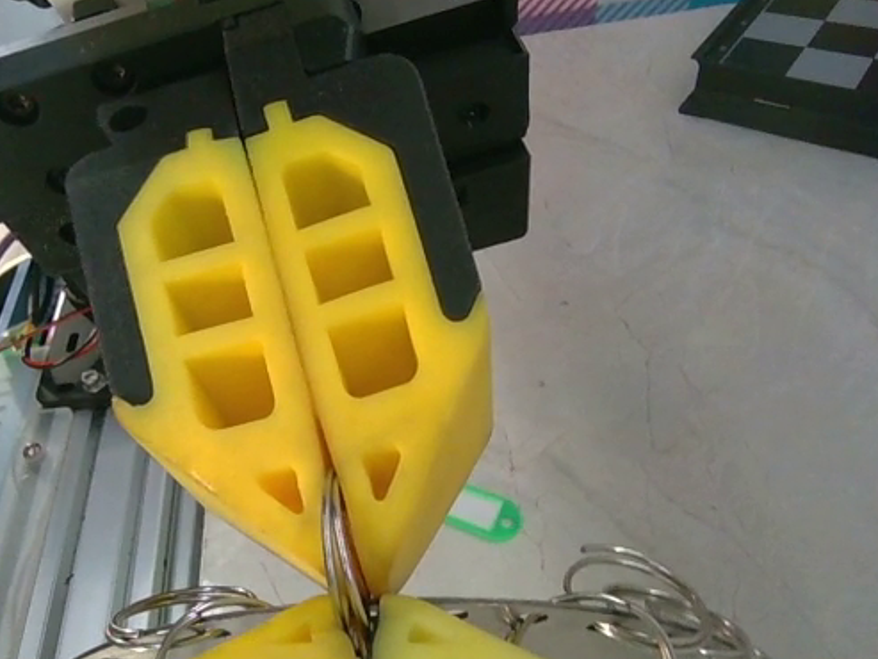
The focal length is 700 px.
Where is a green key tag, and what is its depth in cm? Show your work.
Position in the image: (479, 513)
Opposite edges: (478, 536), (494, 495)
Size in pixels = √((494 − 478)² + (536 − 495)²) = 44 px
Physical size ≈ 2.1 cm
Depth = focal length × physical size ÷ size in pixels = 700 × 2.1 ÷ 44 = 33.4 cm
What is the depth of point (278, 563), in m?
0.32
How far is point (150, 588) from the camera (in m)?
0.32
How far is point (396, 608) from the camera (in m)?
0.09
